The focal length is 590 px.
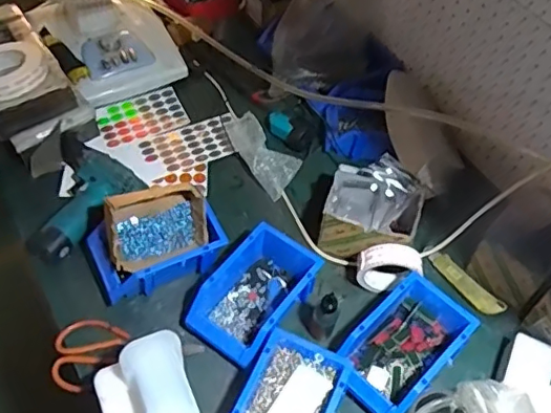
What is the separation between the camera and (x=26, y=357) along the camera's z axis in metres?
1.496

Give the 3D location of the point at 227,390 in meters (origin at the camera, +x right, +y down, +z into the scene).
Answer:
(-0.066, 0.253, 0.813)

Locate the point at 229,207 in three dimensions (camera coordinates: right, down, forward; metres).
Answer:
(-0.080, 0.001, 1.022)

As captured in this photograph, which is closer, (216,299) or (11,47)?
(216,299)

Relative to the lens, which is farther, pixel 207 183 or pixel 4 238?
pixel 4 238

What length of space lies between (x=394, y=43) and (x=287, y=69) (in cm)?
21.5

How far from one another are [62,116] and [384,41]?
2.026ft

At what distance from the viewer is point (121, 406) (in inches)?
28.08

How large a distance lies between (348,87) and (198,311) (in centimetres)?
50.0

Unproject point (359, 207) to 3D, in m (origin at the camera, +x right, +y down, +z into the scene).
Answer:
(0.130, 0.001, 0.918)

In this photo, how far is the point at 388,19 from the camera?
44.49 inches

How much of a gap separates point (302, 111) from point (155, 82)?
285 mm

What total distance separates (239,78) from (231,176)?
0.249 meters

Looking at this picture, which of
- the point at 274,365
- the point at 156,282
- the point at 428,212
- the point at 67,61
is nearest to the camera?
the point at 274,365

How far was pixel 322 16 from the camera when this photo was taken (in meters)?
1.131

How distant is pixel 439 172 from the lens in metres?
1.004

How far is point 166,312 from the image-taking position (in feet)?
2.878

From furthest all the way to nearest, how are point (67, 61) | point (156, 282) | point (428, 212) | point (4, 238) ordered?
1. point (4, 238)
2. point (67, 61)
3. point (428, 212)
4. point (156, 282)

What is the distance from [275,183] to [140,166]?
25.5 cm

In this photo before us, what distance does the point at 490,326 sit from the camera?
0.884 meters

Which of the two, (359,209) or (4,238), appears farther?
(4,238)

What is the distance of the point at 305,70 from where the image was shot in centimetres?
111.7

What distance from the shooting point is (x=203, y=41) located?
1.190 m
